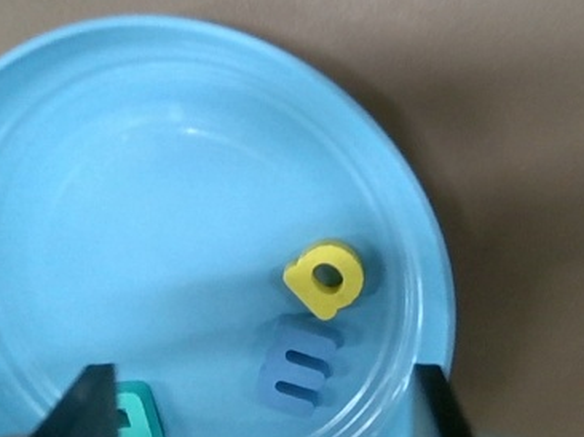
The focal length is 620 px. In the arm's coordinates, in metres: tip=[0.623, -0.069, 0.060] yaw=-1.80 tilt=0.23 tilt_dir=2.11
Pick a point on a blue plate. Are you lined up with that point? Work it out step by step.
Blue plate: pixel (118, 190)
Going straight down, the gripper lands at: (297, 297)
Error right in the image ≈ -0.065 m
Error up in the image ≈ 0.034 m
Image right, in the arm's axes = (cos(yaw), sin(yaw)) = (cos(-1.80), sin(-1.80)) = (-0.227, -0.974)
Image up, in the arm's axes = (-sin(yaw), cos(yaw)) = (0.974, -0.227)
Move = error right · image right + error up · image up = -0.065 · (-0.227, -0.974) + 0.034 · (0.974, -0.227) = (0.048, 0.056) m
Goal = tip + move = (0.623, -0.069) + (0.048, 0.056) = (0.671, -0.013) m
Length of the move = √(0.048² + 0.056²) = 0.074 m
Lined up (within 0.02 m)? 0.074 ≥ 0.02, so no
